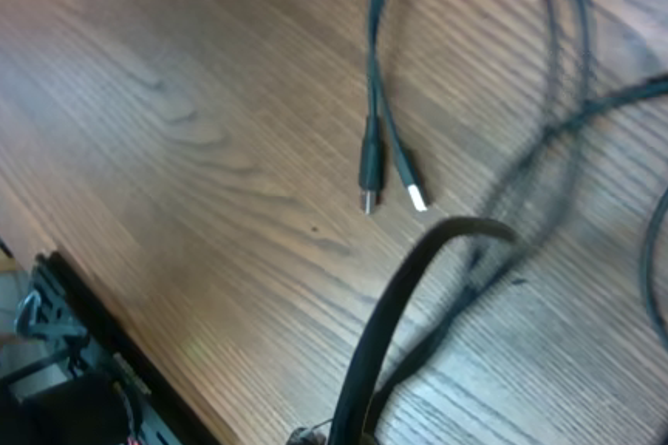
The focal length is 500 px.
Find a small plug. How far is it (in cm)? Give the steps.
Pixel: (371, 152)
Edge pixels: (371, 115), (371, 212)
Size in the image = 212 - 115 = 97 px
Actual size: about 5.1 cm
Depth = focal length * actual size / size in the image = 500 * 5.1 / 97 = 26.3 cm
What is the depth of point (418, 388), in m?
0.284
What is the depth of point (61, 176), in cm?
43.0
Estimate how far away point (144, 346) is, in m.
0.417
